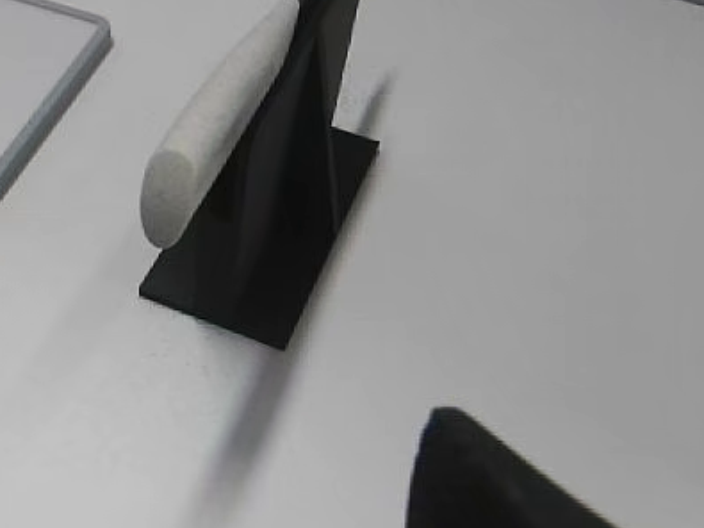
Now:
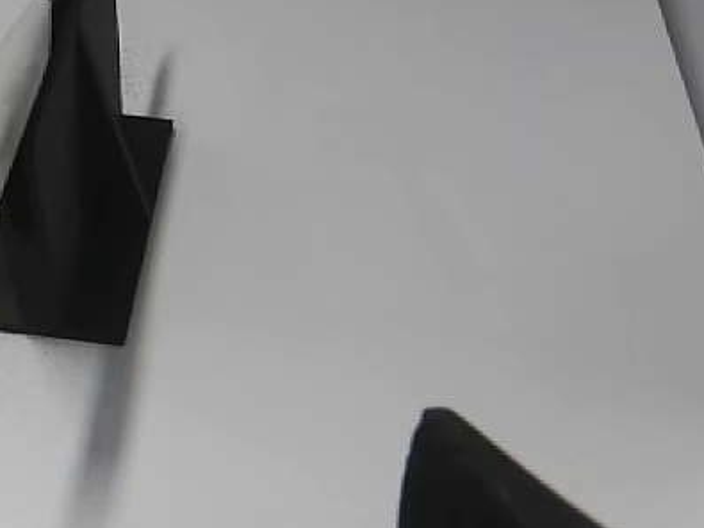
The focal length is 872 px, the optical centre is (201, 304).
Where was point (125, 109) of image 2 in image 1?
[335, 122]
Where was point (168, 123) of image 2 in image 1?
[374, 144]
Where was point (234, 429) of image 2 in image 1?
[375, 459]
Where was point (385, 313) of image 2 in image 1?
[559, 383]
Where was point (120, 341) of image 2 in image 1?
[281, 345]
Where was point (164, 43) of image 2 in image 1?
[388, 65]
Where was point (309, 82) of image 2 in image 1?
[528, 132]
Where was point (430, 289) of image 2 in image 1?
[612, 371]
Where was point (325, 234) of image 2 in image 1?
[511, 288]
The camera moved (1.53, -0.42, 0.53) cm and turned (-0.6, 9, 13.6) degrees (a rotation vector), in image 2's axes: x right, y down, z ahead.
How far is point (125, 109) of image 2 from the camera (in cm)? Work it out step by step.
Same point in image 1: (335, 122)
Lens distortion: small
With the camera's turn undone = (335, 122) rotated by (0.6, -9, -13.6) degrees = (151, 104)
Shift in x = 151 - 125 = 26 px
Pixels from centre = 151 - 201 = -50 px
Depth = (focal length * move right - pixels from centre * move ahead) / shift = (872 * 1.53 - (-50) * 0.53) / 26 = (1334.16 - (-26.5)) / 26 = 1360.66 / 26 = 52.3 cm
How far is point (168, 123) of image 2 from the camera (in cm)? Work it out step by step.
Same point in image 1: (374, 144)
Lens distortion: small
With the camera's turn undone = (374, 144) rotated by (0.6, -9, -13.6) degrees = (194, 117)
Shift in x = 194 - 168 = 26 px
Pixels from centre = 194 - 201 = -7 px
Depth = (focal length * move right - pixels from centre * move ahead) / shift = (872 * 1.53 - (-7) * 0.53) / 26 = (1334.16 - (-3.71)) / 26 = 1337.87 / 26 = 51.5 cm
